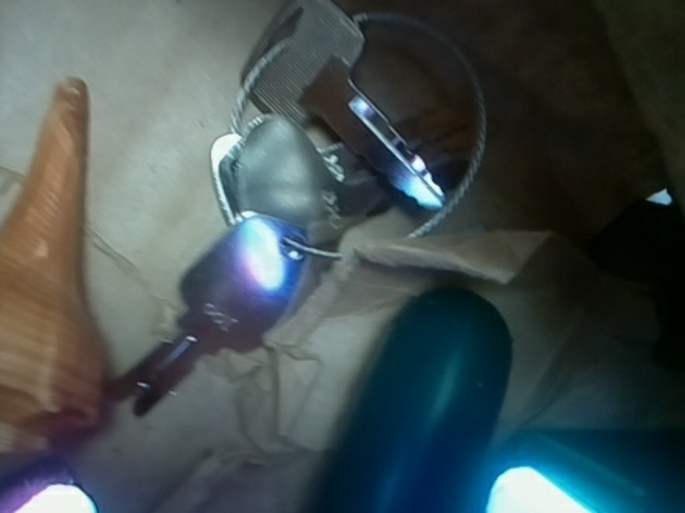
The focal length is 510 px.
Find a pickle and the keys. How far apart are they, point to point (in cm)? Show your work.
Pickle: at (406, 459), depth ≈ 9.1 cm
Keys: at (317, 174), depth ≈ 10.2 cm
Difference in the image plane ≈ 5.6 cm
Depth difference = 10.2 − 9.1 = 1.1 cm
Distance = √(difference in the image plane² + depth difference²) = √(5.6² + 1.1²) = 5.7 cm
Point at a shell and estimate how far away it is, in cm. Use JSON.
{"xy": [8, 330], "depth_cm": 8.1}
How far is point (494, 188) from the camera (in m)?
0.107
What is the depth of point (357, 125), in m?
0.100
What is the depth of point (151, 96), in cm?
10.6
